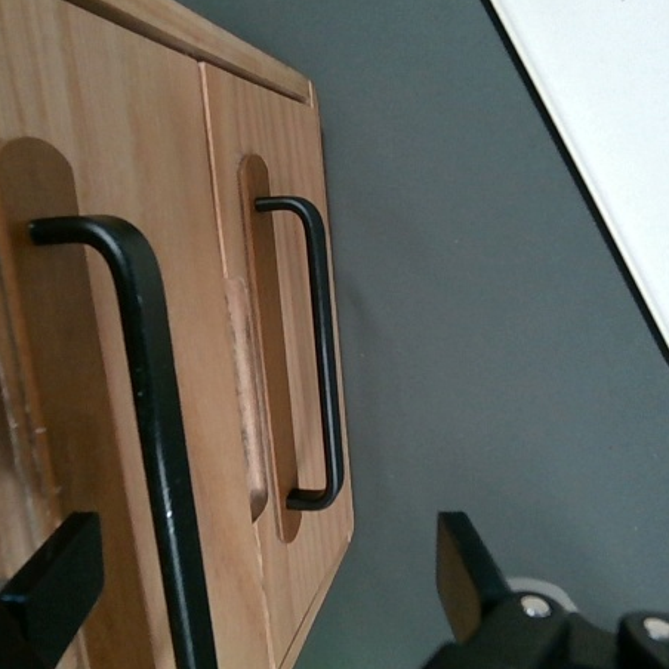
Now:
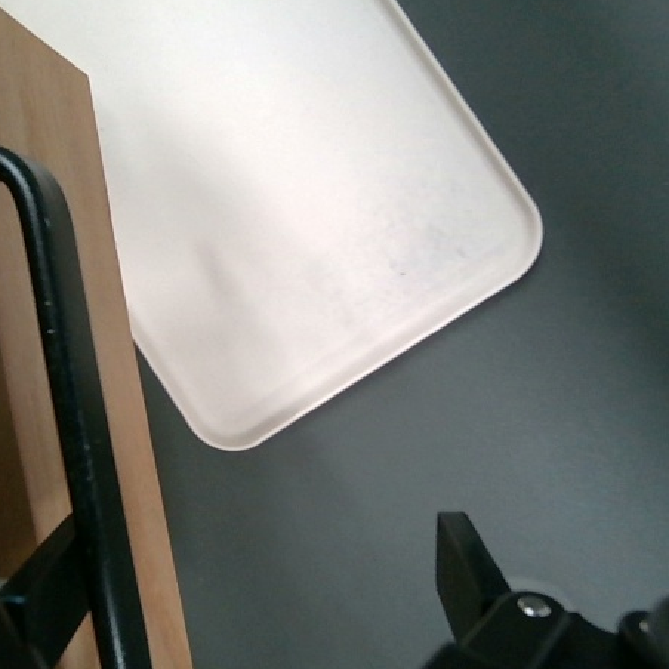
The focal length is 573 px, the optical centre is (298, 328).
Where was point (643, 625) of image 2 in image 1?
on the gripper
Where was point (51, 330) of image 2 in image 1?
moved
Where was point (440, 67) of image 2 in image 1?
out of view
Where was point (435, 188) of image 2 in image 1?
out of view
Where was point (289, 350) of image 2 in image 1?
out of view
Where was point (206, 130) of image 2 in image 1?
out of view
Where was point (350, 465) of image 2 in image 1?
out of view
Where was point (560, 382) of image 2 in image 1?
out of view
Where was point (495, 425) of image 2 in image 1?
out of view
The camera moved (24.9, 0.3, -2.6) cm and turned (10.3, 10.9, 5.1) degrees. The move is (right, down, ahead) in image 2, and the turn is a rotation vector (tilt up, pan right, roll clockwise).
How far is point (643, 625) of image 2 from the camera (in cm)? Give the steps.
Match in image 1: it moves with the camera, so can't triangulate
Depth by eye ≈ 9.0 cm
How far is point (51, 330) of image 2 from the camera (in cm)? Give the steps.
Match in image 1: it moved, so can't triangulate
Depth by eye ≈ 12.7 cm
